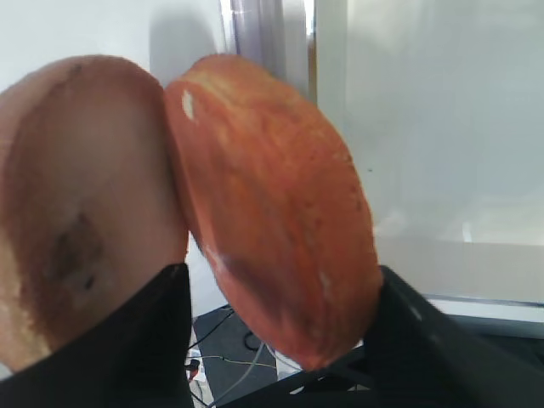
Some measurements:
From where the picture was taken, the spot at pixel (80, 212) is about 10.7cm away.
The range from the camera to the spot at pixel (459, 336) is 8.0cm.
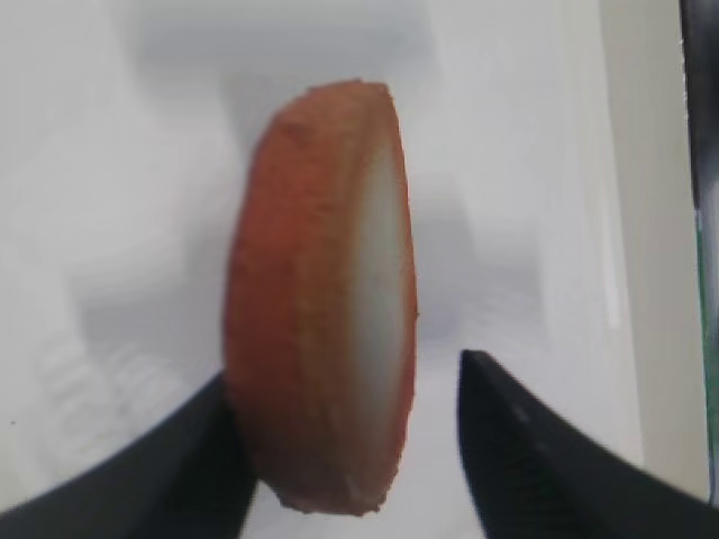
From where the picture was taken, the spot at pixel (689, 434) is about 21.7cm away.
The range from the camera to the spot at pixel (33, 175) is 14.6cm.
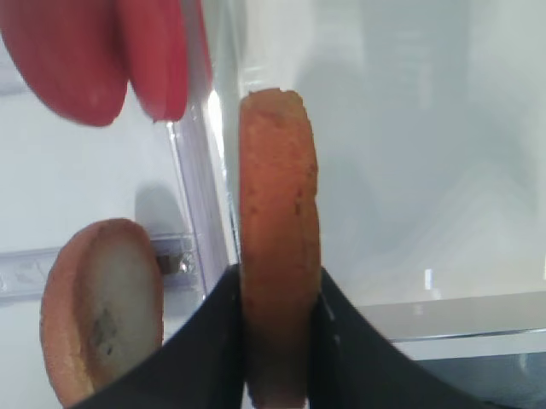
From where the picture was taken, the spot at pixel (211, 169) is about 24.3cm away.
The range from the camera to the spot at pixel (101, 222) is 20.8cm.
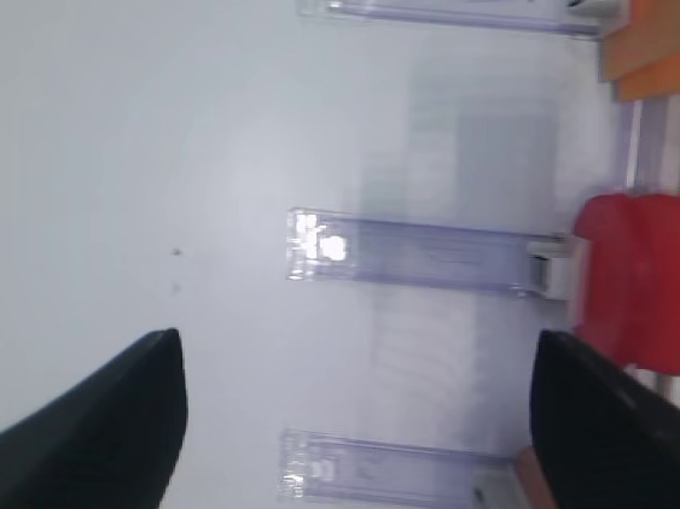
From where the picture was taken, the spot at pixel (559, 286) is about 27.7cm away.
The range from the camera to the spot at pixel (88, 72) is 31.9cm.
